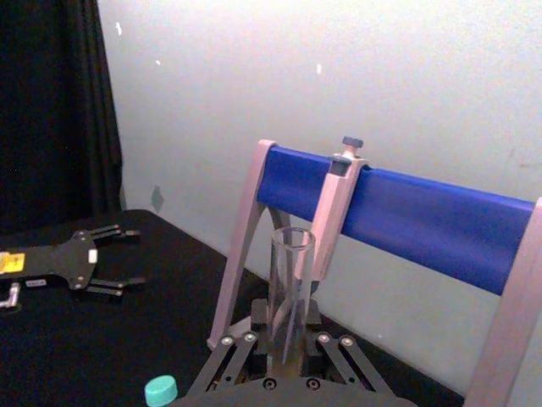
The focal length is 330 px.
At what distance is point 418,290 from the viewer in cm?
41.3

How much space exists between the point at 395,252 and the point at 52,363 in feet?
1.386

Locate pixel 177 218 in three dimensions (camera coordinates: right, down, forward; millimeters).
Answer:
(-224, 36, 819)

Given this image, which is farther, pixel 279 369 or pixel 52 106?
pixel 52 106

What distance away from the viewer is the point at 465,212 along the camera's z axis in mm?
249

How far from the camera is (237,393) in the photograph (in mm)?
96

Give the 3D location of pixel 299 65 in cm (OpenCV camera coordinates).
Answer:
(4.3, -19.5, 47.0)

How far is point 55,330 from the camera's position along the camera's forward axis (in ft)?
1.504

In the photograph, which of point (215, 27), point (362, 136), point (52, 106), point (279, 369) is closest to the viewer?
point (279, 369)

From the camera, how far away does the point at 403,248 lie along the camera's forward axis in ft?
0.919

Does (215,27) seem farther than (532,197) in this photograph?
Yes

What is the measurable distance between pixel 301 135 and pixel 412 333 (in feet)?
1.020

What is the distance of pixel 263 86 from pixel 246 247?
10.46 inches

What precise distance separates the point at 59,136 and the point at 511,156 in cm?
100.3

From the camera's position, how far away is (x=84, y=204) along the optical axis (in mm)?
991

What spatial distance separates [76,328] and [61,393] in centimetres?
11.1

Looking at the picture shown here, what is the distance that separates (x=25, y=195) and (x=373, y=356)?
0.924m

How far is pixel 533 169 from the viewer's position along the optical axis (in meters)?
0.309

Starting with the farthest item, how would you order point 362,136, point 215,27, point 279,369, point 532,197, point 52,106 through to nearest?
1. point 52,106
2. point 215,27
3. point 362,136
4. point 532,197
5. point 279,369

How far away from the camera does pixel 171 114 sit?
73.6 cm

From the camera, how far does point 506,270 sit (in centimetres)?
23.0

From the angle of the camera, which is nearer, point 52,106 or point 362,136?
point 362,136

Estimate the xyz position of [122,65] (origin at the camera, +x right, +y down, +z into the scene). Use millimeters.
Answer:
(-375, -354, 848)
